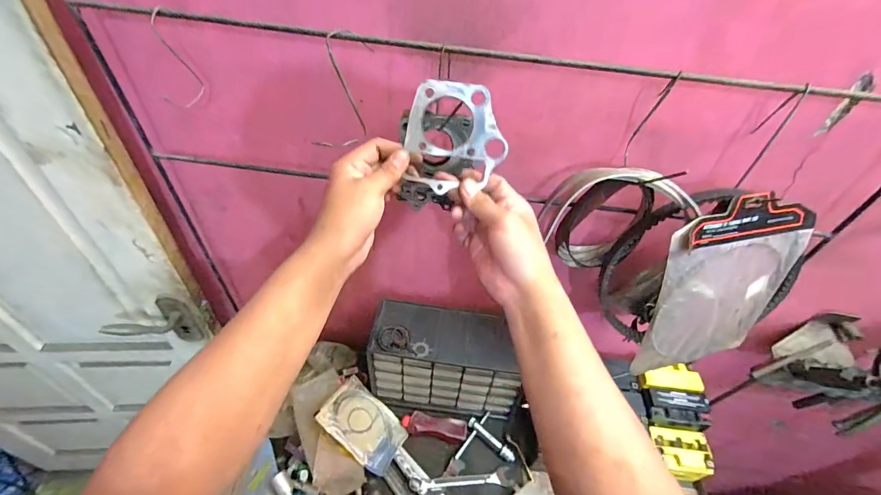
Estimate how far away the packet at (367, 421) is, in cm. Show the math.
Endpoints: (331, 395), (394, 455)
True size ~ 16.9 cm
Apparent size = sqrt((394 - 331)**2 + (455 - 395)**2) = 87 px
Focal length ~ 380 px
Distance = focal length * true size / apparent size = 380 * 16.9 / 87 = 73.8 cm
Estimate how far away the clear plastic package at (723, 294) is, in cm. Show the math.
Endpoints: (761, 192), (637, 375)
True size ~ 28.9 cm
Apparent size = sqrt((761 - 637)**2 + (375 - 192)**2) = 221 px
Distance = focal length * true size / apparent size = 380 * 28.9 / 221 = 49.7 cm
